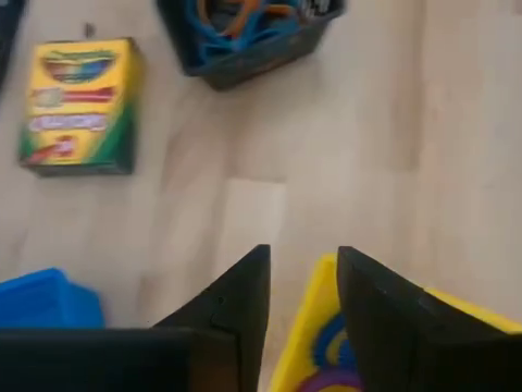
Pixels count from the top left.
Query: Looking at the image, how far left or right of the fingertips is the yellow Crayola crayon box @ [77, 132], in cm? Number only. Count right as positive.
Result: -14.9
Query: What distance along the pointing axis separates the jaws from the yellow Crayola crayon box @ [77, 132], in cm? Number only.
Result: 14.7
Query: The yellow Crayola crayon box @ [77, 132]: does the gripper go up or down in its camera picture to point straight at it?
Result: up
